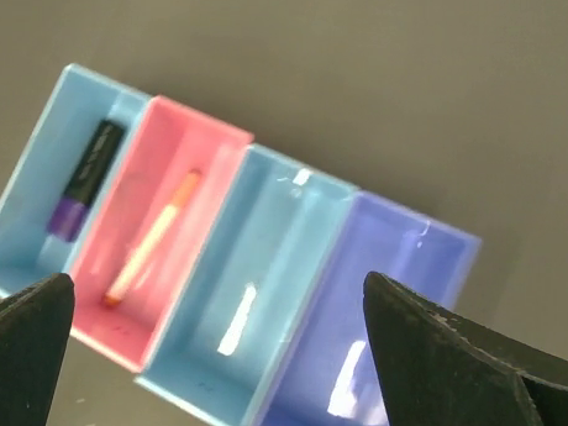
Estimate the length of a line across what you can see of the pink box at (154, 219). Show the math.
True span ≈ 16.8 cm
Opposite edges: (94, 347), (204, 114)
Apparent span = √((204 − 94)² + (347 − 114)²) = 258 px
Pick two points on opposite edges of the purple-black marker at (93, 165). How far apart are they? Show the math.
True span ≈ 10.3 cm
Opposite edges: (58, 237), (114, 123)
Apparent span = √((114 − 58)² + (237 − 123)²) = 127 px
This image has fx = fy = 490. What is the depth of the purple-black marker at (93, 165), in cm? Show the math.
Depth = focal length × true span ÷ apparent span = 490 × 10.3 ÷ 127 = 39.7 cm
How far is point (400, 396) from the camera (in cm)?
11.8
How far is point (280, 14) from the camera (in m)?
0.392
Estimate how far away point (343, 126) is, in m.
0.370
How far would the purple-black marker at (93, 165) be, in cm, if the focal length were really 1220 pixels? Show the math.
Depth = focal length × true span ÷ apparent span = 1220 × 10.3 ÷ 127 = 98.9 cm
